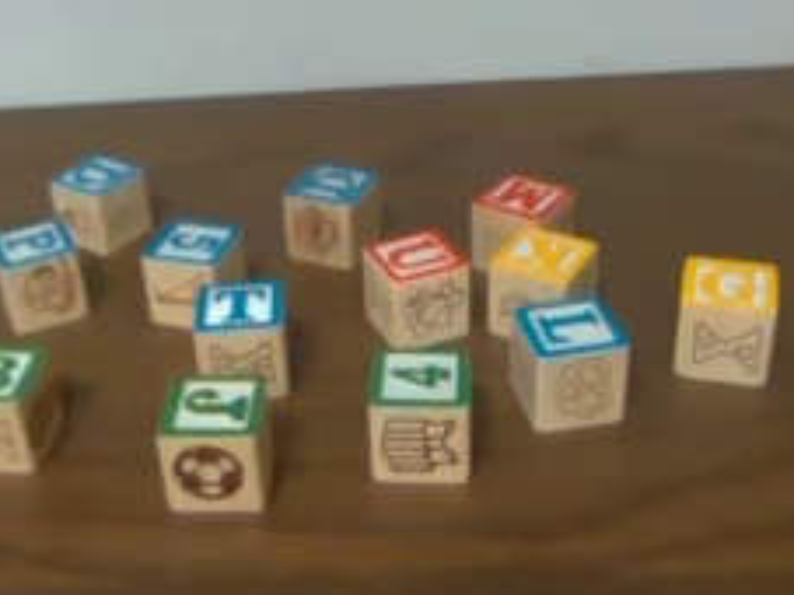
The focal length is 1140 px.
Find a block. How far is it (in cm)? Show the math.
Location: (215, 442)
Edge pixels: (215, 379), (215, 509)
Size in the image = 509 - 379 = 130 px
True size ≈ 3.9 cm
Depth = focal length * true size / size in the image = 1140 * 3.9 / 130 = 34.2 cm
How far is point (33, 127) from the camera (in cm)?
61.2
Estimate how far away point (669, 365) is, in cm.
39.2
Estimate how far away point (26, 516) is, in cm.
35.3
